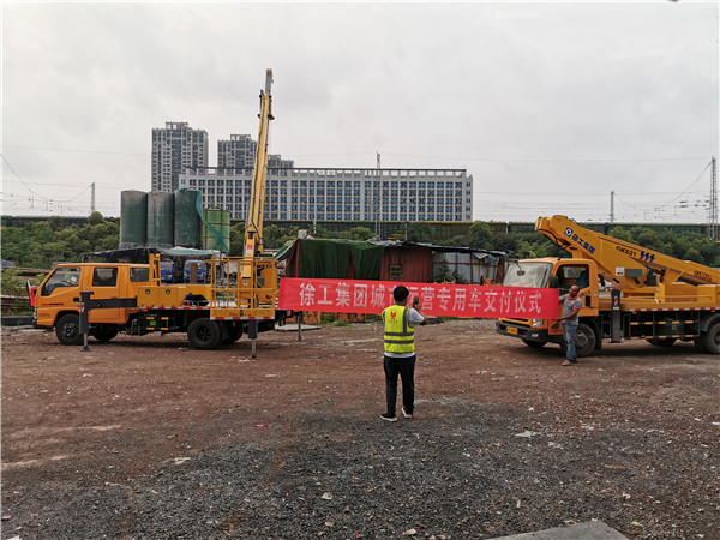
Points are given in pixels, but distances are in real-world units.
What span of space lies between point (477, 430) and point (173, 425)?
377cm

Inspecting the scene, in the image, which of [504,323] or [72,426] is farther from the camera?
[504,323]

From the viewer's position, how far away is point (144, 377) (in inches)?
363

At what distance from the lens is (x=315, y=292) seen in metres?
11.6

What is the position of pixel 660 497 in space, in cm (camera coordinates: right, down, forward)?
(257, 195, 422)

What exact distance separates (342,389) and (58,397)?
442 centimetres

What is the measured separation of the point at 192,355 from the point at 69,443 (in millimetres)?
6455

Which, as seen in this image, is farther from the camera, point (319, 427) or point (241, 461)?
point (319, 427)

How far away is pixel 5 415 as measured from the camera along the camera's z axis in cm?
668

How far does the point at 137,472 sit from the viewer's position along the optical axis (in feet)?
15.4

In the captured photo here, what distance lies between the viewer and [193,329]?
1298 cm

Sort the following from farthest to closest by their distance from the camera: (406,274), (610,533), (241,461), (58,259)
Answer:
(58,259) → (406,274) → (241,461) → (610,533)

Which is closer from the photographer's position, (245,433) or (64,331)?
(245,433)

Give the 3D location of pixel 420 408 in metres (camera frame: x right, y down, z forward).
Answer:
(0.86, 1.96, 6.96)

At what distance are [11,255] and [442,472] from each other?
1900 inches

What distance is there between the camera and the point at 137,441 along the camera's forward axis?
5609 millimetres

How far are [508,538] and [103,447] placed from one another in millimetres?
4319

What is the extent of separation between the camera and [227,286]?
12.4m

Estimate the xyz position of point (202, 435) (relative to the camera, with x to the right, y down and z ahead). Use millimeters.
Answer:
(-1854, 1938, 5793)

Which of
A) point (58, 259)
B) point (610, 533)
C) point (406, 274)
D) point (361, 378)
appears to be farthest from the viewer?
point (58, 259)

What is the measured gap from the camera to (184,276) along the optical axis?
22.0 meters

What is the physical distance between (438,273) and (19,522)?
23566mm

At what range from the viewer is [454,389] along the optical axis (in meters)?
8.26
